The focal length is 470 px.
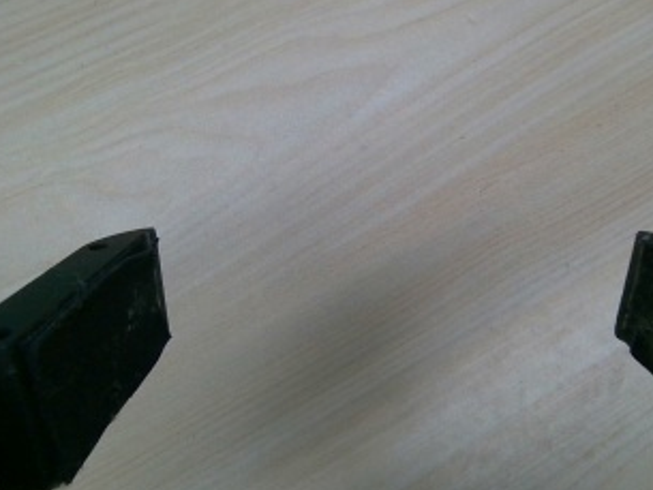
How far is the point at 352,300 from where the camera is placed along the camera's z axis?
0.166 meters

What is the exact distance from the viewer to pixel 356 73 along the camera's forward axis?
18.2 cm

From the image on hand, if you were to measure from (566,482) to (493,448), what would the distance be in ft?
0.090

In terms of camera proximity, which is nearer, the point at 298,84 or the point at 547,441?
the point at 547,441

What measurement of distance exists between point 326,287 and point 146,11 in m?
0.131

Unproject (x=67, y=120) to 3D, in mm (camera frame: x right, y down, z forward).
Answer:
(-97, -47, 180)

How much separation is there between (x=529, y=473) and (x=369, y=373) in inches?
2.55

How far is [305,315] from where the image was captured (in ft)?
0.542

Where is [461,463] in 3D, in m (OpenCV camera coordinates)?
(0.046, 0.075, 0.155)

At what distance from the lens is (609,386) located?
0.158 metres

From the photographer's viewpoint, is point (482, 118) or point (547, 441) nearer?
point (547, 441)

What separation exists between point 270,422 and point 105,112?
12.9 cm

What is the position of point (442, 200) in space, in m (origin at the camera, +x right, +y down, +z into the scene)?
(0.044, -0.017, 0.172)

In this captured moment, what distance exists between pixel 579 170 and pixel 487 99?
1.78 inches

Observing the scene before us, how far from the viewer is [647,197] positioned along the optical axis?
17.0cm

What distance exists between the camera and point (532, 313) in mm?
164

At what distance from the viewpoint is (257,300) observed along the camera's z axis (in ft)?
0.546

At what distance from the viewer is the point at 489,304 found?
0.165 m

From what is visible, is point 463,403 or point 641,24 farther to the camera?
point 641,24

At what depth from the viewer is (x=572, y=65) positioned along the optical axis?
181 millimetres

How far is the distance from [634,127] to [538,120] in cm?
3.9
